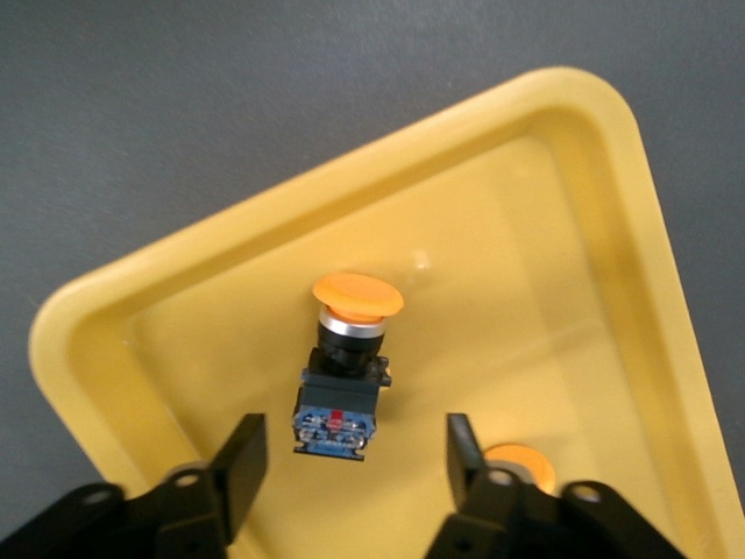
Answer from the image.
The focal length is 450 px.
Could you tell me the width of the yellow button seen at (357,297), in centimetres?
About 3.6 cm across.
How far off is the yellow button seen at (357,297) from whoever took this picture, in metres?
Its depth is about 0.180 m.
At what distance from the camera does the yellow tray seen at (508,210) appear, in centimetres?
Roughly 21.0 cm.
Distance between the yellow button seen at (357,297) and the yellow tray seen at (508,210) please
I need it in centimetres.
Best guess: 8.5 cm.
